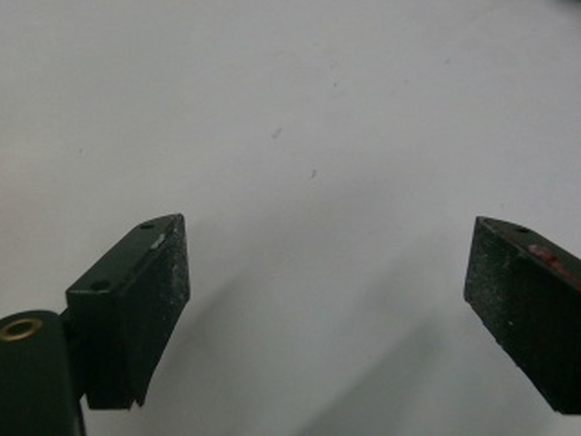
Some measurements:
### What's the depth to the spot at 213,186 (centimetres)?
13.1

### At what distance from the camera does the spot at 64,75 appear (centimetres)?
15.3

### What's the distance to the spot at 474,384 from the camera position (centimetres)?
10.5

### Is the spot at 405,347 out past 26 centimetres from the camera?
Nope.

### Which of these two is further from the camera: the spot at 309,64, the spot at 207,237?
spot at 309,64

### In this photo, does the spot at 378,229 lie less than 7 centimetres from the point the shot was taken from?
Nope.

